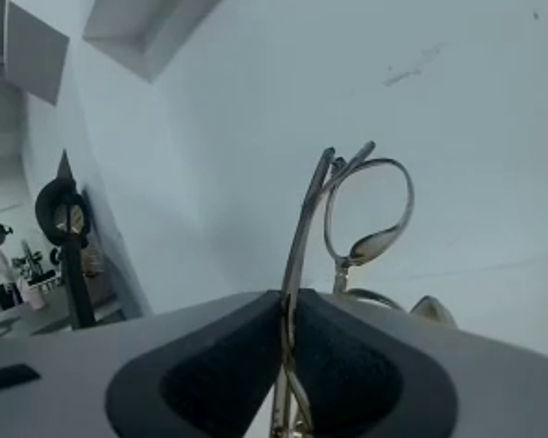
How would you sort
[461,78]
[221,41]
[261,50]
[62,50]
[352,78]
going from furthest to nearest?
[62,50], [221,41], [261,50], [352,78], [461,78]

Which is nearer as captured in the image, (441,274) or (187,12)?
(441,274)

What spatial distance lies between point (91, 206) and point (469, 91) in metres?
0.910

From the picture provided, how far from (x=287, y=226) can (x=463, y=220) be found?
1.002ft

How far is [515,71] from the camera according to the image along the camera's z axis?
0.217m

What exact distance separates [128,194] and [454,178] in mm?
659

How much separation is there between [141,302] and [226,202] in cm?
34.3

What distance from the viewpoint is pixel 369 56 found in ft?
1.039

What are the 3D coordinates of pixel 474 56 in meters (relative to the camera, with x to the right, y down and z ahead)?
(0.235, -0.178, 0.238)

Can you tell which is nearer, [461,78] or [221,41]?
[461,78]

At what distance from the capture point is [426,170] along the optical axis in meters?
0.333

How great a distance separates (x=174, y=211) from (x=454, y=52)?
67.3 centimetres

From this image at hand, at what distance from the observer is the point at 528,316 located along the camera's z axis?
1.009 ft

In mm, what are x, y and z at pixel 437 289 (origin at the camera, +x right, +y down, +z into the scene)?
(239, 114, 383)

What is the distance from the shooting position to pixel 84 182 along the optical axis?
736 mm

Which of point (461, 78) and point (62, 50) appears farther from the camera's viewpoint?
point (62, 50)

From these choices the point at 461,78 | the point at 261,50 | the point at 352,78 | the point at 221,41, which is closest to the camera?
the point at 461,78

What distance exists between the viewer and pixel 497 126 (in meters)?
0.256

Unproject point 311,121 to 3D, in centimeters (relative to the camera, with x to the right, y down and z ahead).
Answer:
(5.9, -15.3, 41.5)

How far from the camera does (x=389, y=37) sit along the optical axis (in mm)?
289

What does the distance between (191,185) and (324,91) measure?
17.68 inches

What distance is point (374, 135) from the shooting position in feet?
1.178

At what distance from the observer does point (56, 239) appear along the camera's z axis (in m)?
0.632
